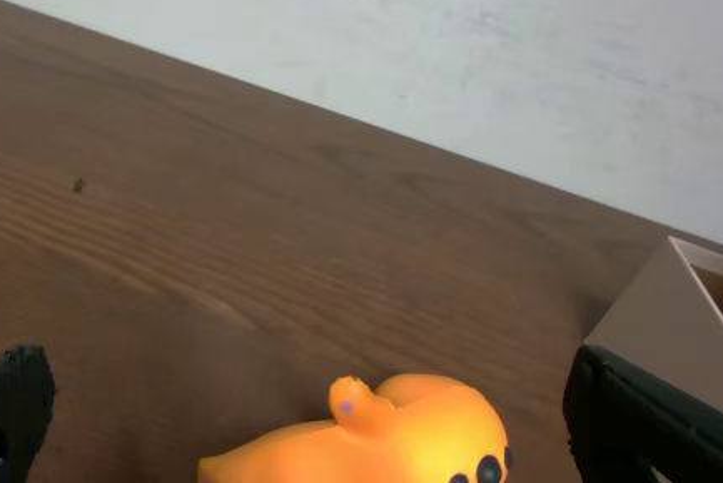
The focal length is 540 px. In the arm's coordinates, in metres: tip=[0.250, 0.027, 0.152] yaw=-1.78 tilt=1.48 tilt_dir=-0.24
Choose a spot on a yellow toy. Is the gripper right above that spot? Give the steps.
Yellow toy: at (416, 433)
Where the gripper would land: below the picture
Error right in the picture: about 0.077 m
Error up in the picture: about 0.065 m
Picture right, in the arm's axes = (cos(yaw), sin(yaw)) = (cos(-1.78), sin(-1.78)) = (-0.208, -0.978)
Picture up, in the arm's axes = (-sin(yaw), cos(yaw)) = (0.978, -0.208)
Move = error right * picture right + error up * picture up = 0.077 * (-0.208, -0.978) + 0.065 * (0.978, -0.208) = (0.048, -0.089) m
Goal = tip + move = (0.250, 0.027) + (0.048, -0.089) = (0.298, -0.062) m
Length of the move = sqrt(0.048^2 + (-0.089)^2) = 0.101 m
Lined up (within 0.02 m)? 0.101 >= 0.02, so no
